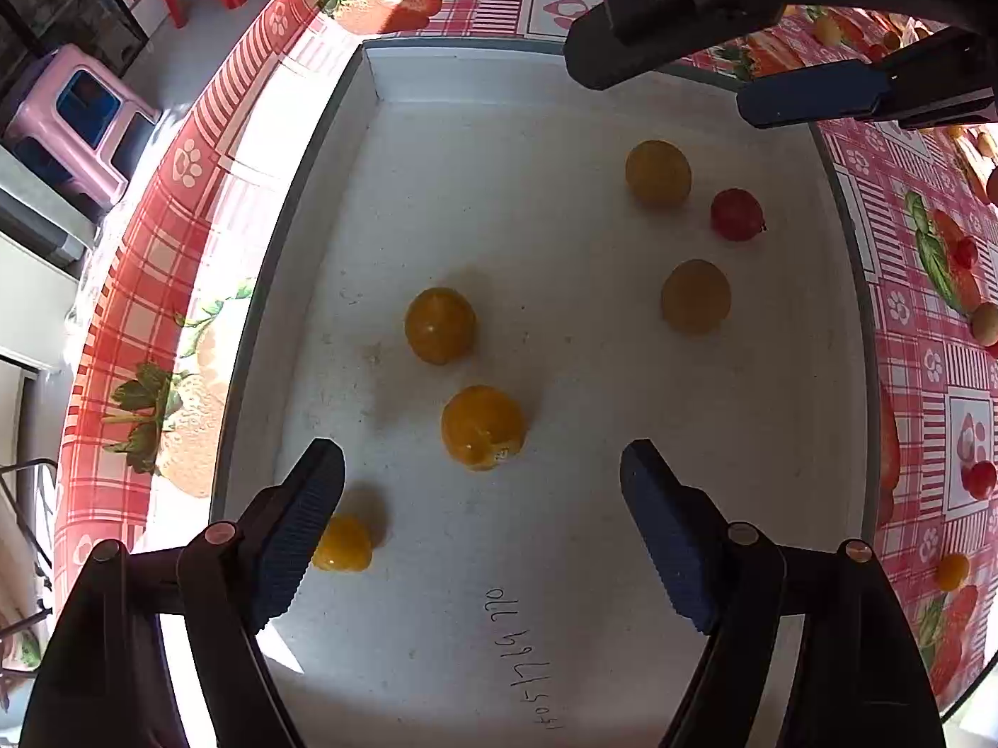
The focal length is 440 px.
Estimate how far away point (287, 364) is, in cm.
14.5
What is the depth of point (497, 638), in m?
0.117
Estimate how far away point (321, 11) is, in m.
0.188
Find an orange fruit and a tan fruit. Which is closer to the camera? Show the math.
Orange fruit: at (483, 427), depth ≈ 11.7 cm
Tan fruit: at (658, 175), depth ≈ 14.3 cm
Compare the depths: 11.7 < 14.3
Answer: orange fruit
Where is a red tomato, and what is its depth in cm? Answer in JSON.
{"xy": [736, 214], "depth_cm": 14.3}
